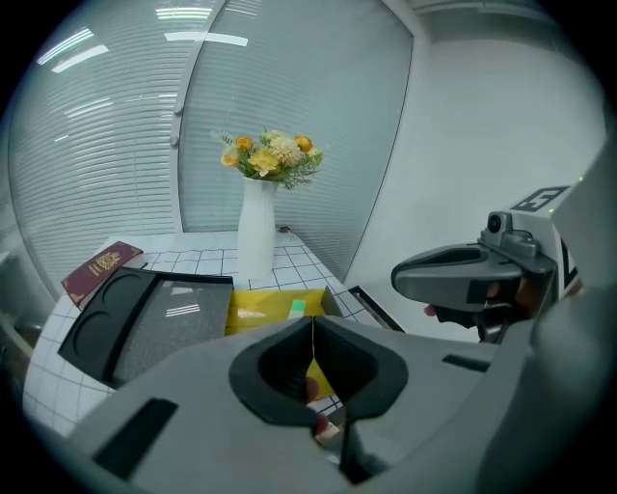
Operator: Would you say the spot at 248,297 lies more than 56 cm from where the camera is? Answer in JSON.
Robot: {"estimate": false}
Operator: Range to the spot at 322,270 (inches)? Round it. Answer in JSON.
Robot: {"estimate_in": 18}
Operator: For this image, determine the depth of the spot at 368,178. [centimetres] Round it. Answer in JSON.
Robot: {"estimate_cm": 82}
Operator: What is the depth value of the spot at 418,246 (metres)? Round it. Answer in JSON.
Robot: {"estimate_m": 0.80}
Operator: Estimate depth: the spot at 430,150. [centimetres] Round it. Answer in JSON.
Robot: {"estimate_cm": 63}
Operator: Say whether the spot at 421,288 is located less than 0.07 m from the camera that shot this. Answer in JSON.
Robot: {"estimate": false}
